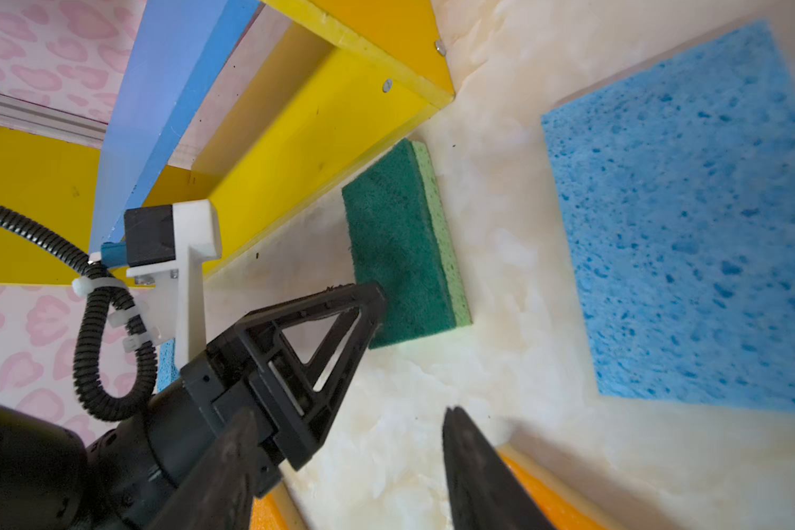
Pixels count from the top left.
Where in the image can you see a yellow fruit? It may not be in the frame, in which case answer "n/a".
n/a
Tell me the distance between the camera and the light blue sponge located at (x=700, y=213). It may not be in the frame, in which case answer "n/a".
12.7 cm.
